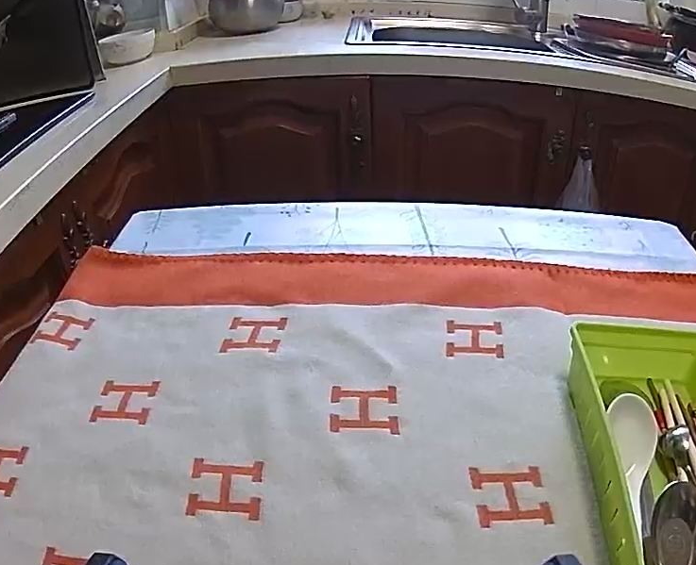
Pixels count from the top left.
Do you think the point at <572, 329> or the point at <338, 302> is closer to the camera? The point at <572, 329>
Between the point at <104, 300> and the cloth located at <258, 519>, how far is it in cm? 28.0 centimetres
